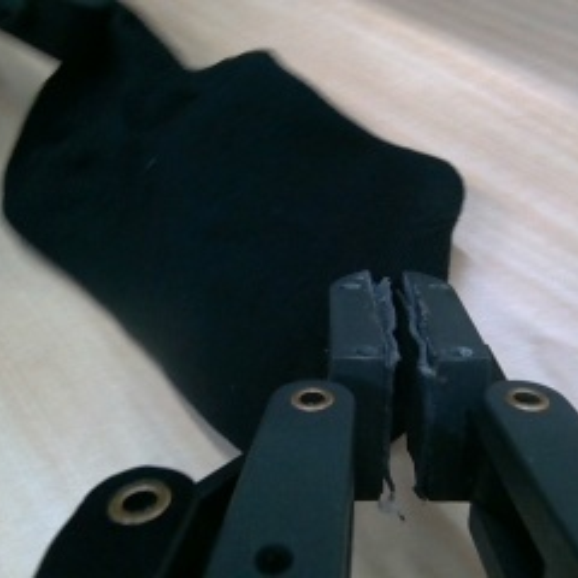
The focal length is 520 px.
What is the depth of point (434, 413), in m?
0.08
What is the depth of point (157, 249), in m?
0.14
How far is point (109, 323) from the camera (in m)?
0.14
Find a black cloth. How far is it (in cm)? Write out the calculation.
Position in the image: (203, 191)
Edges: (112, 310), (321, 101)
Apparent span = sqrt((321 - 112)^2 + (310 - 101)^2) = 296 px
True span: about 8.3 cm
Distance from the camera = focal length * true span / apparent span = 520 * 8.3 / 296 = 14.6 cm
